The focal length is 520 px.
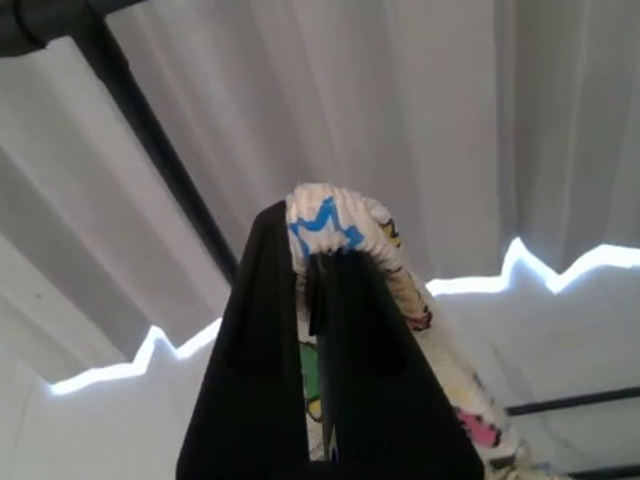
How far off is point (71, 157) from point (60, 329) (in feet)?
1.811

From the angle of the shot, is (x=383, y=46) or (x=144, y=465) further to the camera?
(x=144, y=465)

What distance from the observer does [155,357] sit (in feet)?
4.572

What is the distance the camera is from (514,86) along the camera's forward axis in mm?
997

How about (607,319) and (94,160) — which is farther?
(607,319)

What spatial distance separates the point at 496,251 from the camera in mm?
1295

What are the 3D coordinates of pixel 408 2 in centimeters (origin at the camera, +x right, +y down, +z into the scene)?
(13.4, -36.7, 81.0)

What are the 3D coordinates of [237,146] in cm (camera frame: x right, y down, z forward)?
(-16.3, -18.6, 100.6)

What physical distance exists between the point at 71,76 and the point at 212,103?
0.805ft

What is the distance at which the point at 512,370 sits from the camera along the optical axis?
122.5 cm

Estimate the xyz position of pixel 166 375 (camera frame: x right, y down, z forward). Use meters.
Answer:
(-0.412, 0.364, 1.359)

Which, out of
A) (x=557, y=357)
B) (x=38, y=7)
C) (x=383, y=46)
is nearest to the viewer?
(x=38, y=7)

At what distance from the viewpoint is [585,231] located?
127.1cm

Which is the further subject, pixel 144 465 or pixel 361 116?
pixel 144 465

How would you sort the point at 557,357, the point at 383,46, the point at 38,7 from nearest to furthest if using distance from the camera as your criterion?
the point at 38,7, the point at 383,46, the point at 557,357

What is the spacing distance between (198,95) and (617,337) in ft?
3.391

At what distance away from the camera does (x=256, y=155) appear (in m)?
1.033

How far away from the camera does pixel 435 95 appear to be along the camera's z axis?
0.950 metres

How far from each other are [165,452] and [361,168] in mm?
836

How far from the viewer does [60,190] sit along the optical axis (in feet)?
3.256

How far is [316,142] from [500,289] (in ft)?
2.043

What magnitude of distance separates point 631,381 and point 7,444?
1.535m

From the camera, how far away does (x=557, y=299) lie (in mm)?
1293
